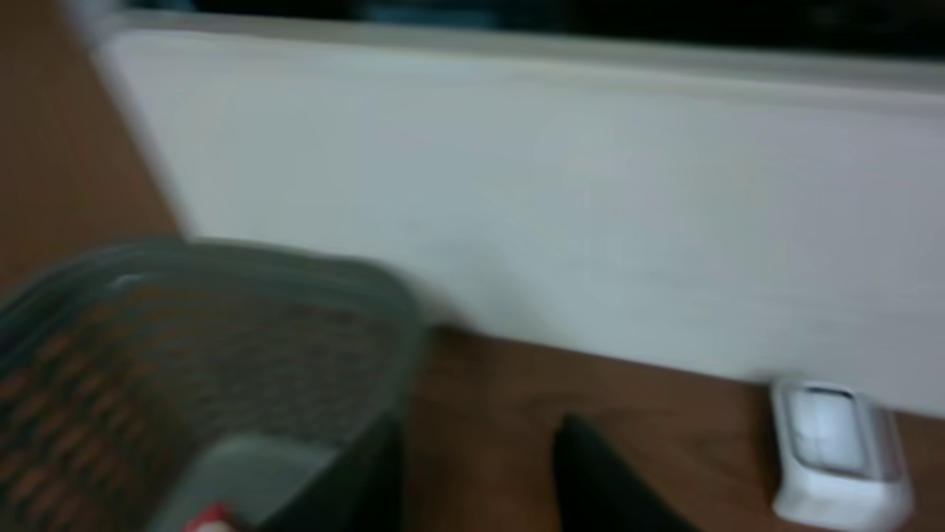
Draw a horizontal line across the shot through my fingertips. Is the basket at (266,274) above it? Yes.
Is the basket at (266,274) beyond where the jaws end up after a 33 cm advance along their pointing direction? no
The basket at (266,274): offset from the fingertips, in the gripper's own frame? Move 160 mm to the left, 94 mm down and 255 mm forward.
